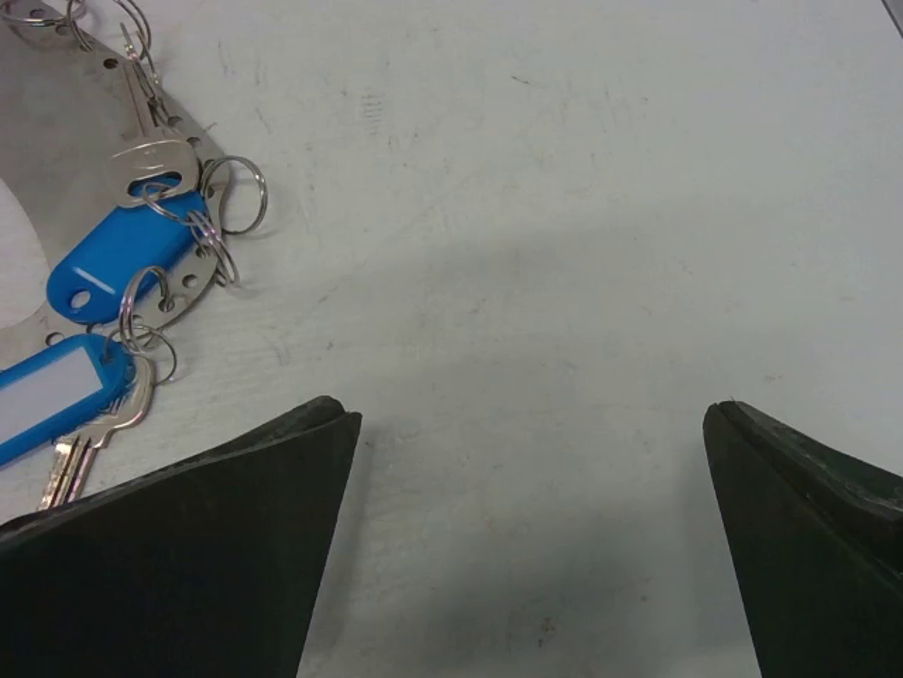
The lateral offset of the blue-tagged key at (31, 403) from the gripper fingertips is 12.9 cm left.
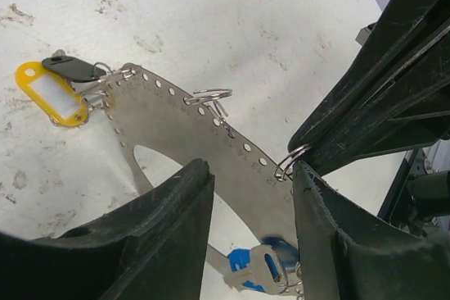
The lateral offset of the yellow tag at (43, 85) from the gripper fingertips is 13.1 cm left.
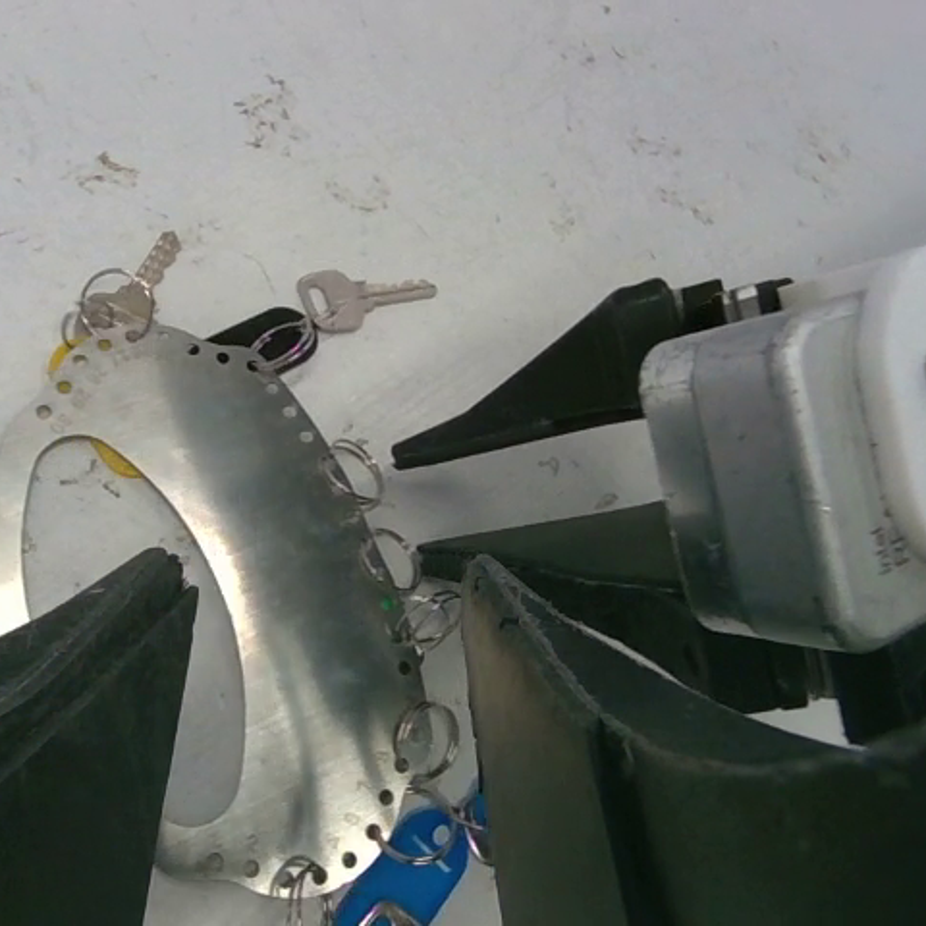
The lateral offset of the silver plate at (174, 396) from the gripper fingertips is 5.0 cm left.
